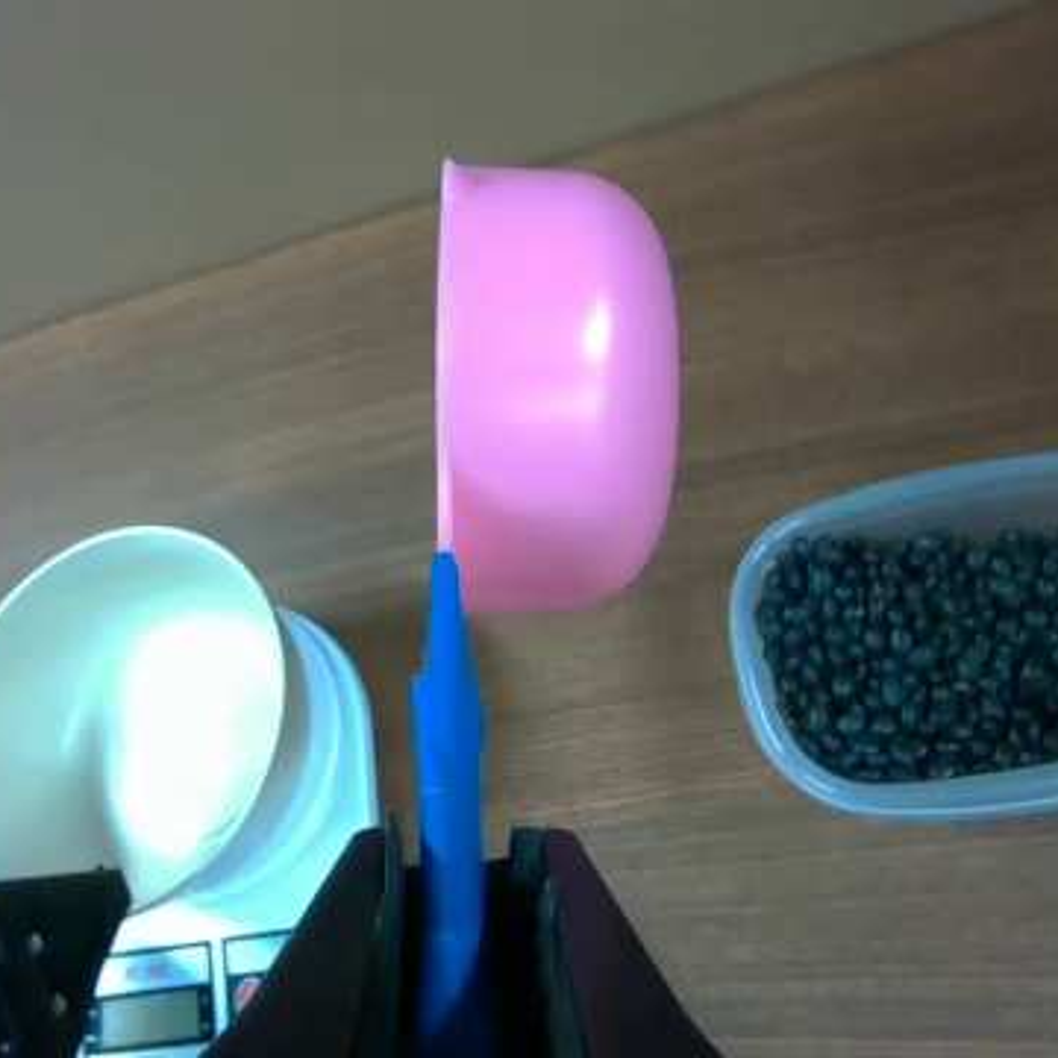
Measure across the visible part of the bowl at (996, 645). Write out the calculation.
Real span ≈ 12.2 cm
Edges: (961, 466), (1029, 809)
Span in the image = √((1029 − 961)² + (809 − 466)²) = 350 px
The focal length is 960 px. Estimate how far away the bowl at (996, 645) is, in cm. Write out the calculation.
Distance = focal length × real span ÷ span in the image = 960 × 12.2 ÷ 350 = 33.5 cm
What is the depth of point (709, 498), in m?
0.458
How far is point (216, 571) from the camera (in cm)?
42.5
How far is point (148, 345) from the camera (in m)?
0.621
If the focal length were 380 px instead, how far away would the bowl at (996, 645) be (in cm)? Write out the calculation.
Distance = focal length × real span ÷ span in the image = 380 × 12.2 ÷ 350 = 13.2 cm
